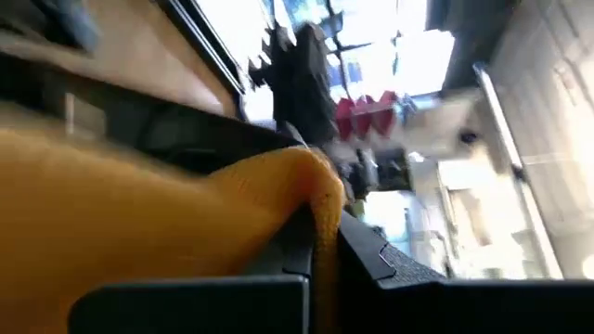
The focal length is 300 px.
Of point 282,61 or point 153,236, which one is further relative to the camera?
point 282,61

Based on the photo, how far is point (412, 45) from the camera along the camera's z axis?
365.1cm

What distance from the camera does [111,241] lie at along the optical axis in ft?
0.276

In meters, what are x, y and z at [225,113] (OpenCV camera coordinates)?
(-0.141, -0.106, 0.587)

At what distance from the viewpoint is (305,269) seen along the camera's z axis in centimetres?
6.3

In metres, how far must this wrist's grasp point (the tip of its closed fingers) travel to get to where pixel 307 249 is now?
0.039

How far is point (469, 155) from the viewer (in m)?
4.348

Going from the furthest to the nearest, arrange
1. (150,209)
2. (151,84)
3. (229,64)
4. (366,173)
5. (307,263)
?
(366,173) → (229,64) → (151,84) → (150,209) → (307,263)

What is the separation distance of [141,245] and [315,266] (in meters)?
0.051

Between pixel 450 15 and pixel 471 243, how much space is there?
118.79 inches

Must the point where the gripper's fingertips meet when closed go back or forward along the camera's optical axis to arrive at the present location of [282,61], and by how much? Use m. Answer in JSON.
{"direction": "forward", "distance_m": 1.096}

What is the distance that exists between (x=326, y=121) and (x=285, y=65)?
278mm

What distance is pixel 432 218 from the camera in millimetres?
4308

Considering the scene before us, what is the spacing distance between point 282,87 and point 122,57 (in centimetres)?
85.5

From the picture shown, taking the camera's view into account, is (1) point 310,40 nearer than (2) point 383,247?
No

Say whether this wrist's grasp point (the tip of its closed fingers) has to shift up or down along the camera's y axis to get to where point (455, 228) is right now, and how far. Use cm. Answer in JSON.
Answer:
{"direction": "down", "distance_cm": 85.8}

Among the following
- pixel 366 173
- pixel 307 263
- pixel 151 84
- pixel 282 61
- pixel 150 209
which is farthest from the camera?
pixel 366 173

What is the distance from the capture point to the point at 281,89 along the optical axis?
116.8 centimetres

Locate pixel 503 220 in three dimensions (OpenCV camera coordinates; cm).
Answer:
(280.8, 72.0, 404.2)

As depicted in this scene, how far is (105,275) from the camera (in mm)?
85

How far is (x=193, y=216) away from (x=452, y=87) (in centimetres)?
460.5

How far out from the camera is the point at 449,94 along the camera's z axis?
13.283ft

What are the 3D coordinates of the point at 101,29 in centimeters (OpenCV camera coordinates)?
(-21.4, -15.1, 32.3)

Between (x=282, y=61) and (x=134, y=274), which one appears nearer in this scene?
(x=134, y=274)

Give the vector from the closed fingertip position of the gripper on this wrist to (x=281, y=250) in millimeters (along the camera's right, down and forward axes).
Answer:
(-14, 1, -39)

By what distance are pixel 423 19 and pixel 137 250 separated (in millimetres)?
4046

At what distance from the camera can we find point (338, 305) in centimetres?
8.0
